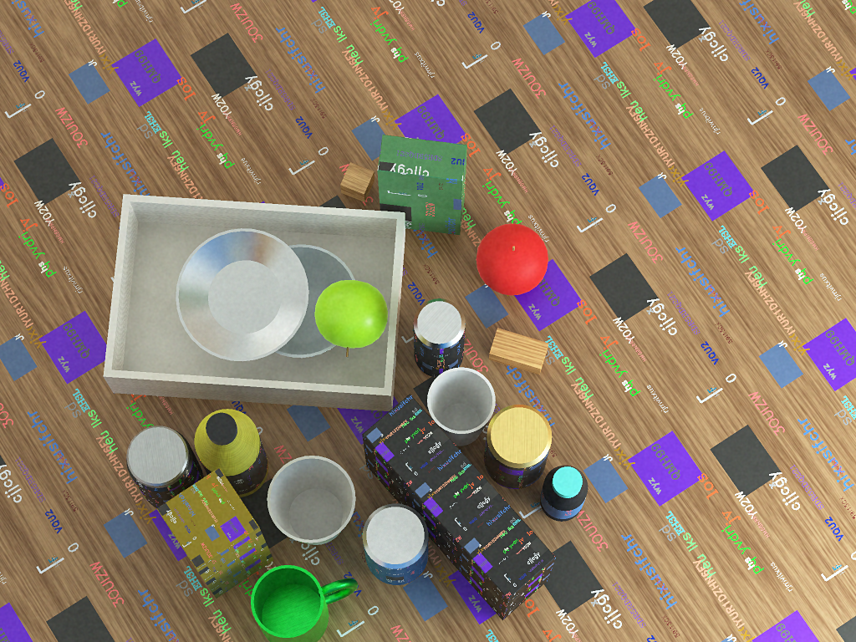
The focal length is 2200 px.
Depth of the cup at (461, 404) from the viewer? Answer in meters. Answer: 2.35 metres
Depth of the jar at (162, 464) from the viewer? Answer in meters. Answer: 2.20 metres
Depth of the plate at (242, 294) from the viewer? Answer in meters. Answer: 2.33 metres
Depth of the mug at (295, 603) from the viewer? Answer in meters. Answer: 2.30 metres
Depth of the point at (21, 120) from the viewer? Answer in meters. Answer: 2.44 metres
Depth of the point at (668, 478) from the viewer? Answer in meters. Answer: 2.33 metres
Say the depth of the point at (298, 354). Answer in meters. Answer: 2.34 metres
